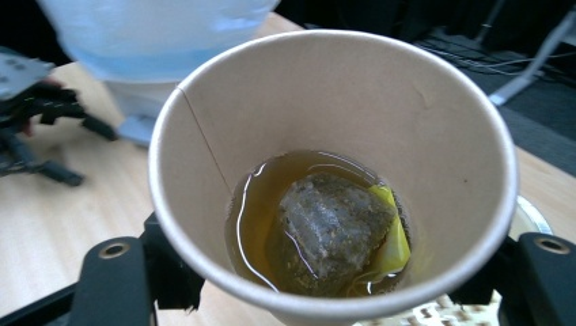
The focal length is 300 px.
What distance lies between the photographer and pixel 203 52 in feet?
0.950

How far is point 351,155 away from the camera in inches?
5.67

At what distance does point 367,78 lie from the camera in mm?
102

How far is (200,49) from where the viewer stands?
0.287m

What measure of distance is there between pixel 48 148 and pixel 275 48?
0.418 meters

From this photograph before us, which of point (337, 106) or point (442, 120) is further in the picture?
point (337, 106)

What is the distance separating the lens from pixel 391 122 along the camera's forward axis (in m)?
0.109

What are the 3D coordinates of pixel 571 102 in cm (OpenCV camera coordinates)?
(152.4, -32.3, 157.9)

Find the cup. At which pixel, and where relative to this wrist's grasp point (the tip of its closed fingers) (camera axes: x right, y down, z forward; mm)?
(333, 169), offset (14, -3, 33)

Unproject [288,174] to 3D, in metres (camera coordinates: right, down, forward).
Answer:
(0.001, 0.006, 0.144)

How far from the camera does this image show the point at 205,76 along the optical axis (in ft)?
0.283

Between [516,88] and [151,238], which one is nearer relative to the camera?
[151,238]

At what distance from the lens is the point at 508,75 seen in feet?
5.565

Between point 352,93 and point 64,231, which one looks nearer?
point 352,93

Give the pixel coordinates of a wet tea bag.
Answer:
(333,226)

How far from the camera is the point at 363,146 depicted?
0.133 m

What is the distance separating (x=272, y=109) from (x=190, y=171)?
47 millimetres
